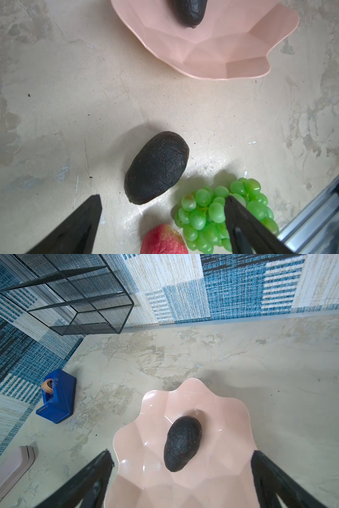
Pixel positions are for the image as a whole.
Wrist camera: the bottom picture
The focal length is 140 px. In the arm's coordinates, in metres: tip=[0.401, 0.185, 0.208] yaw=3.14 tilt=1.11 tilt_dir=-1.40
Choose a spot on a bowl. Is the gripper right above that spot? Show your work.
Bowl: pixel (229, 408)
Where the gripper would land: (217, 475)
Gap right in the picture ≈ 0.039 m
Gap up in the picture ≈ 0.086 m
Picture right, in the arm's axes = (cos(yaw), sin(yaw)) = (cos(3.14), sin(3.14)) = (-1.000, 0.002)
Picture up, in the arm's axes = (-sin(yaw), cos(yaw)) = (-0.002, -1.000)
Move = gap right × picture right + gap up × picture up = 0.039 × (-1.000, 0.002) + 0.086 × (-0.002, -1.000) = (-0.039, -0.086) m
Goal = tip + move = (0.401, 0.185) + (-0.039, -0.086) = (0.362, 0.099) m
Length of the move = √((-0.039)² + (-0.086)²) = 0.094 m
Lined up (within 0.02 m)? 0.094 ≥ 0.02, so no
